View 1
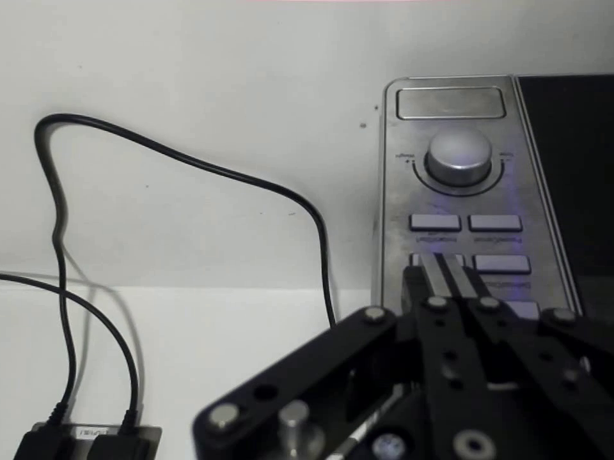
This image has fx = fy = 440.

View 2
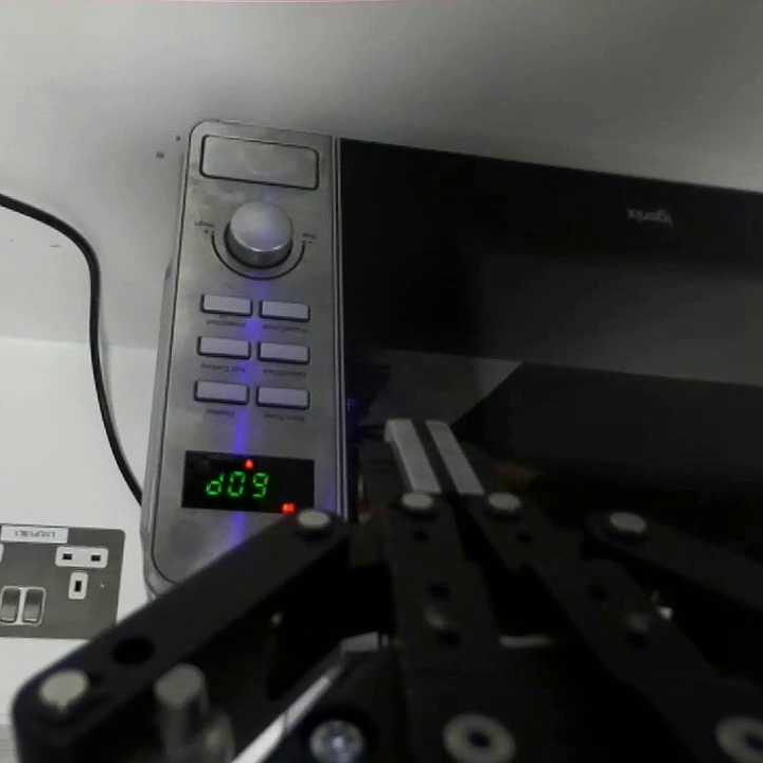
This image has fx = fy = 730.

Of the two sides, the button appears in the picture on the left.
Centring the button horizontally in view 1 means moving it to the left.
